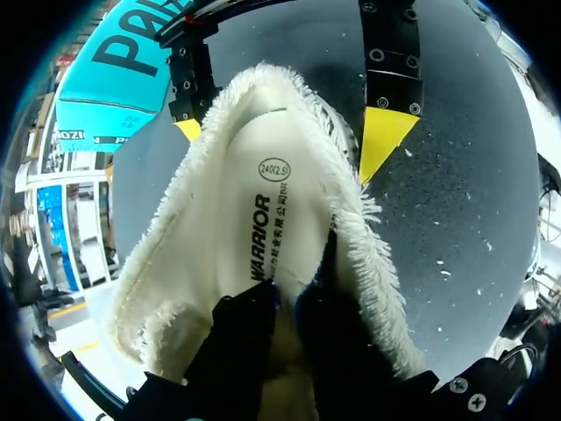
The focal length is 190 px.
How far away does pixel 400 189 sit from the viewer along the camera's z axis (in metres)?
0.08

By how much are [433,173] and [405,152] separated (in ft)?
0.07

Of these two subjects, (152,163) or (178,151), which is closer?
(178,151)

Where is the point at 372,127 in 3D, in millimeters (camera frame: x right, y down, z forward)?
(30, -30, 54)

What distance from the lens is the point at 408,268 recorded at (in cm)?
8.5

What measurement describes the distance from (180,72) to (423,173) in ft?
0.45

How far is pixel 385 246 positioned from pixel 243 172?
3.37 inches

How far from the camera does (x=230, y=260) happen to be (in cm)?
10.5

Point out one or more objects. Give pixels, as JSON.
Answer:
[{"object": "printed insole", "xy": [272, 196]}]

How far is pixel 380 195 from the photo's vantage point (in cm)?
8.8

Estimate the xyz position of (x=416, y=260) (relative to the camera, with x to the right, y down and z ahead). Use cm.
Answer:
(7.3, 2.5, 8.2)

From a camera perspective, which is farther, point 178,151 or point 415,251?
point 178,151

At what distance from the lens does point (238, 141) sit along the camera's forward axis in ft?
0.31

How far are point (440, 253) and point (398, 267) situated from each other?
0.091 feet

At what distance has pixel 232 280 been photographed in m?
0.11

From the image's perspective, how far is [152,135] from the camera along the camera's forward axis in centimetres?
17.6

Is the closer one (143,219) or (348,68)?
(348,68)

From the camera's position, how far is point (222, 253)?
0.342 ft
